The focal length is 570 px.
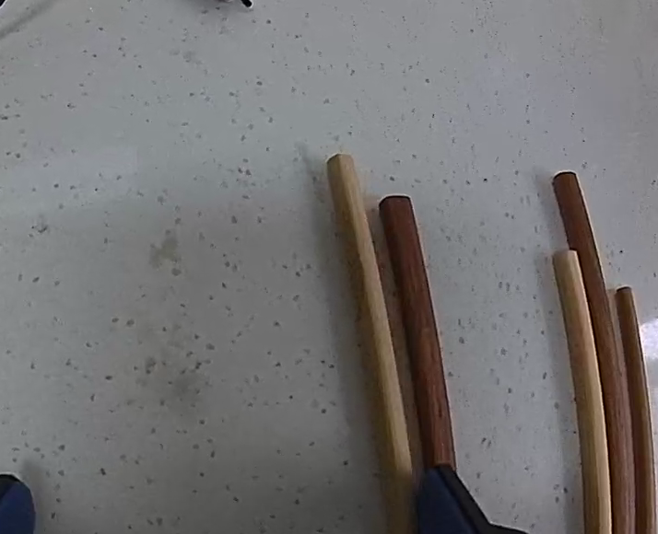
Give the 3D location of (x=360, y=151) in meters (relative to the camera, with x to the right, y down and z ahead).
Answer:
(0.009, -0.032, 0.153)

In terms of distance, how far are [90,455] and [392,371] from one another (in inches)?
2.79

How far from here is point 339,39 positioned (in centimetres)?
16.7

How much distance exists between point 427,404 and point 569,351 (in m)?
0.047

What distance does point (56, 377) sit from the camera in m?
0.116

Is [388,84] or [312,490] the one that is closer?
[312,490]

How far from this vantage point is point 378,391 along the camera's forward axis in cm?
12.9

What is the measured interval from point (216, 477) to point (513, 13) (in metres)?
0.187

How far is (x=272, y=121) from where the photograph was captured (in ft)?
0.495

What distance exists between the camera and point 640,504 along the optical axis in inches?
5.28

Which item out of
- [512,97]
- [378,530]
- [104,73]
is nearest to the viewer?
[378,530]

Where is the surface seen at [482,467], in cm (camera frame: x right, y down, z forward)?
(3.9, 4.7, 13.0)

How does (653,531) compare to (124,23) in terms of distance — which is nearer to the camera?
(653,531)

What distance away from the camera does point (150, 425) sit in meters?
0.117

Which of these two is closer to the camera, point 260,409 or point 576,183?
point 260,409

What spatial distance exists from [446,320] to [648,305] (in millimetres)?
74

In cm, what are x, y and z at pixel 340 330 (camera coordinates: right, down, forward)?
(0.3, 1.5, 13.4)

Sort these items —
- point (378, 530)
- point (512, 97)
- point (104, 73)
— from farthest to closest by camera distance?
point (512, 97)
point (104, 73)
point (378, 530)

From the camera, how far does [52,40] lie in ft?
0.486

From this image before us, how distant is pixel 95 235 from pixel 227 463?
6.3 centimetres

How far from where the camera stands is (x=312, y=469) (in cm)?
12.1

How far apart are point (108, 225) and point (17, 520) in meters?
0.073

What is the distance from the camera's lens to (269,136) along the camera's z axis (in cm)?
14.9
